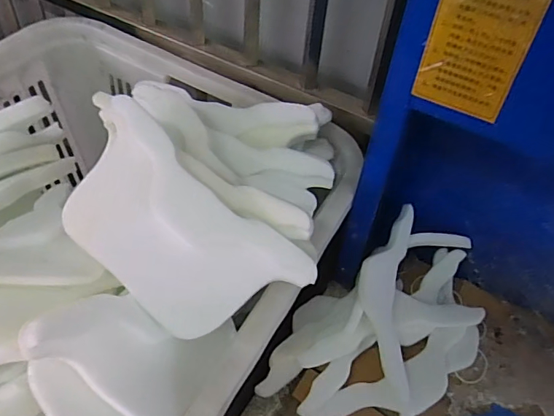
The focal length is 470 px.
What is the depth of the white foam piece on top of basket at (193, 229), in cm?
46.6
